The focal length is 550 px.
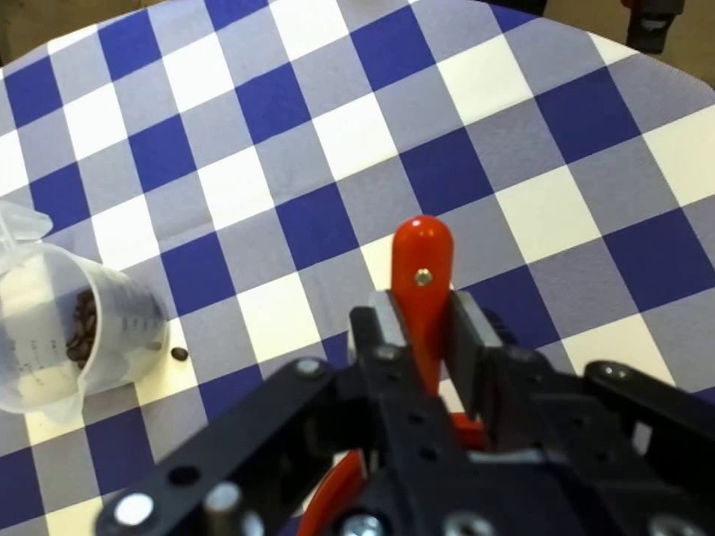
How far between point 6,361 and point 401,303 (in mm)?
244

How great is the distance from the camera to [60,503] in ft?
1.095

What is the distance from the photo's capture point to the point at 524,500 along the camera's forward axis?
87 millimetres

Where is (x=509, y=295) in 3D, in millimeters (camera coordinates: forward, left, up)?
(309, -84, -15)

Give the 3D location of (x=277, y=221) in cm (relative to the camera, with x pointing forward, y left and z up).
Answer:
(33.7, 5.0, 2.9)

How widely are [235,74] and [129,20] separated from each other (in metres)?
0.096

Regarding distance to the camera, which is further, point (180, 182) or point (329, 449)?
point (180, 182)

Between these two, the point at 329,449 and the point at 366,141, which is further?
the point at 366,141

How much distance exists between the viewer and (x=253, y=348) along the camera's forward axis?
0.328 meters

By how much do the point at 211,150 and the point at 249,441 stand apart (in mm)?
288

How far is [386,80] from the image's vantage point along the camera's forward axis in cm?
33.8

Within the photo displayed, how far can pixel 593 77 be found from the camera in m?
0.318

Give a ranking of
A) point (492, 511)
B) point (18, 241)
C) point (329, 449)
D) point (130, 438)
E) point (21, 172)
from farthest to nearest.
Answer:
1. point (21, 172)
2. point (130, 438)
3. point (18, 241)
4. point (329, 449)
5. point (492, 511)

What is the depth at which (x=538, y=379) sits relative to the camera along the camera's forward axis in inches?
4.82

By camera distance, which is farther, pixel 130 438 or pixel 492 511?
pixel 130 438

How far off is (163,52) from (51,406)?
24.4cm

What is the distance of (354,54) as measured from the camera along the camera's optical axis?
344 mm

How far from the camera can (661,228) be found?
11.85 inches

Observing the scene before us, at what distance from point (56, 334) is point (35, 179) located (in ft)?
0.393

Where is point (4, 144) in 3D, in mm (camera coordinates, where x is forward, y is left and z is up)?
(379, 256, 90)

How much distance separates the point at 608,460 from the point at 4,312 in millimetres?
308

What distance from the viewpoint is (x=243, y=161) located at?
346 mm

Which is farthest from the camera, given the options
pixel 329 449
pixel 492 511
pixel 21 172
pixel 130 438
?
pixel 21 172
